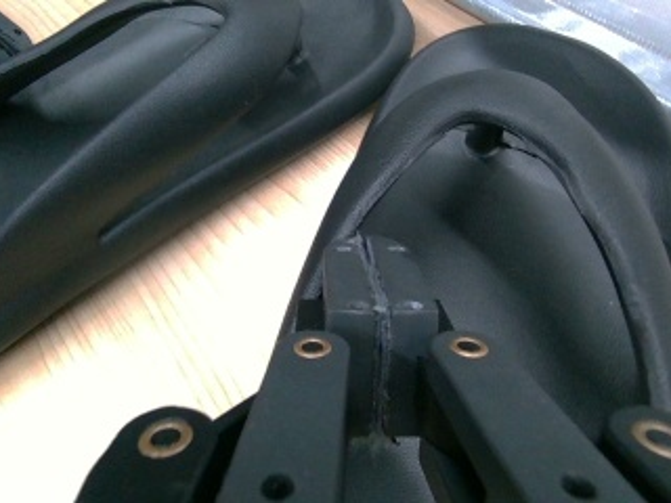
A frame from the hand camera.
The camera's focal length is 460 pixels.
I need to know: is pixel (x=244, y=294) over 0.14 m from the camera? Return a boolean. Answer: true
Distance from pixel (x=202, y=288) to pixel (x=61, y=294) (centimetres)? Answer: Close to 4.9 cm.
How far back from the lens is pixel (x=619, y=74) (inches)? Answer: It's roughly 6.7 in from the lens.
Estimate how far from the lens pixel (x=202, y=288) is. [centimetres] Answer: I'd estimate 17.3 cm.
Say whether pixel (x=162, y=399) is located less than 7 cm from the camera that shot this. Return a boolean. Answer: false
